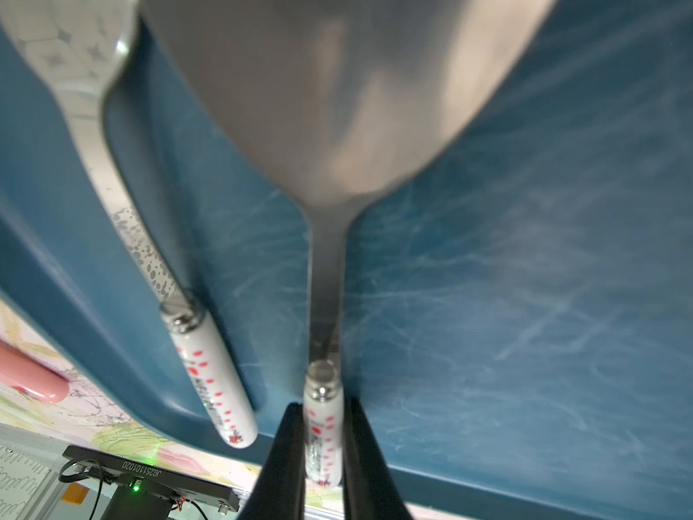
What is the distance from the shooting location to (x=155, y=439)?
0.21 meters

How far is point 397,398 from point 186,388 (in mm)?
91

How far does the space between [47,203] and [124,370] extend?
0.259ft

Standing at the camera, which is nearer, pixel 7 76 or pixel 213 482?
pixel 7 76

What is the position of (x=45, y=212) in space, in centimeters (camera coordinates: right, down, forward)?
(-6.6, -1.0, 5.8)

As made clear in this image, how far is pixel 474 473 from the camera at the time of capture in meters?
0.12

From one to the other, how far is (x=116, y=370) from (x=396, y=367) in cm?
10.6

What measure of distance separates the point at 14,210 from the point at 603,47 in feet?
0.34

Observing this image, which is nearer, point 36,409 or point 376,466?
point 376,466

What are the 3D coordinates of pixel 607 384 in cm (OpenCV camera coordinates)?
(5.6, 2.5, 6.8)

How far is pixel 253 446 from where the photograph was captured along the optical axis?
14.6 centimetres

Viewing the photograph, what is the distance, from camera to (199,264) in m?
0.06

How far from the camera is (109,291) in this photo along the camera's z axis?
0.08 m

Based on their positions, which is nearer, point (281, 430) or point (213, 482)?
point (281, 430)

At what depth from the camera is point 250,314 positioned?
0.07 meters

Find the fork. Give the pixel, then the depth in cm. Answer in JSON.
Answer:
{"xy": [210, 373], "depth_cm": 7.7}

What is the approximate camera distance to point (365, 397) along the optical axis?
90 mm

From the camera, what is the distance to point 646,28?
0.03 m
